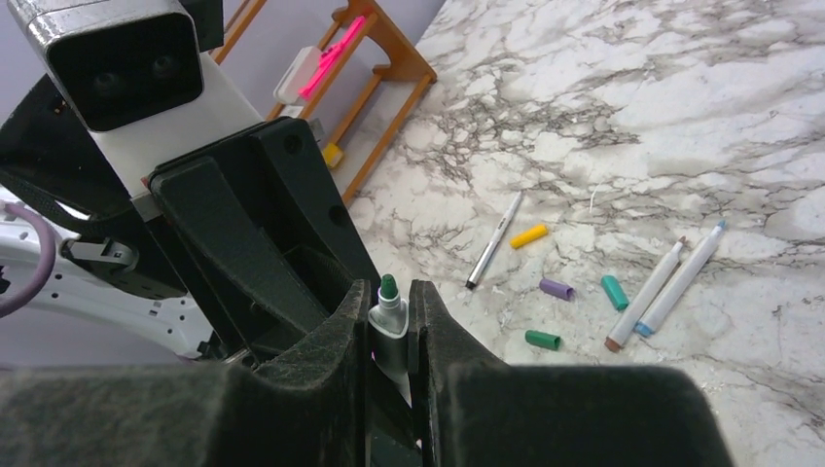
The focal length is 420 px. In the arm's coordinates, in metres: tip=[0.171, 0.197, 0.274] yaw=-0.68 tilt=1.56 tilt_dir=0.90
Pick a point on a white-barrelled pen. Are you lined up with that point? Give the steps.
White-barrelled pen: pixel (387, 319)
Going straight down, the gripper lands at: (625, 435)
Gap right in the image: about 0.012 m (as if seen from straight overhead; perspective puts the point's pixel left of the landing spot)
Gap up in the image: about -0.024 m (as if seen from straight overhead; perspective puts the point's pixel above the landing spot)
Image right, in the arm's axes = (cos(yaw), sin(yaw)) = (cos(-0.68), sin(-0.68)) = (0.778, -0.629)
Image up, in the arm's axes = (-sin(yaw), cos(yaw)) = (0.629, 0.778)
Move = gap right * image right + gap up * image up = 0.012 * (0.778, -0.629) + (-0.024) * (0.629, 0.778) = (-0.006, -0.026) m
Goal = tip + move = (0.171, 0.197) + (-0.006, -0.026) = (0.165, 0.171) m
Length of the move = sqrt((-0.006)^2 + (-0.026)^2) = 0.027 m
Lined up (within 0.02 m)? 0.027 >= 0.02, so no
